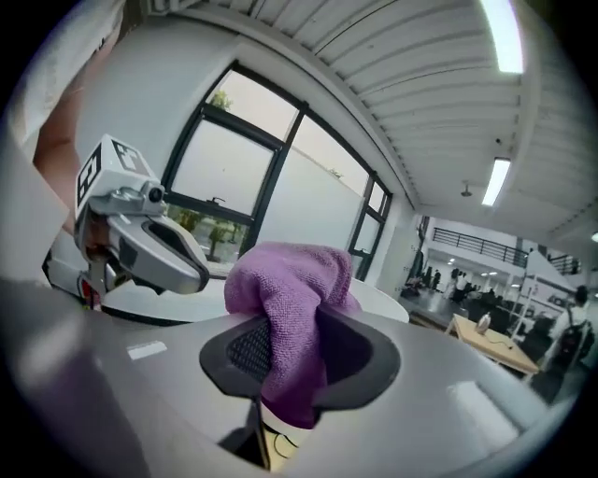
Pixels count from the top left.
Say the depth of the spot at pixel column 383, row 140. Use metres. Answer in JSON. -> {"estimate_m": 1.63}
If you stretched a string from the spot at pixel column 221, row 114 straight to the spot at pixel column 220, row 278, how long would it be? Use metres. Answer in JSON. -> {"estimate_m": 1.56}
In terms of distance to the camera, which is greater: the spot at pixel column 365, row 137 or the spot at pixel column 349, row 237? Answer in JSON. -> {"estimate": "spot at pixel column 349, row 237"}
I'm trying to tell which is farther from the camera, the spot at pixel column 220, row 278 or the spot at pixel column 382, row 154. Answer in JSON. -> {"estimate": "spot at pixel column 382, row 154"}
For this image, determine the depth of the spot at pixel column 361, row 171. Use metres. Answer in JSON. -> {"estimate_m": 2.17}
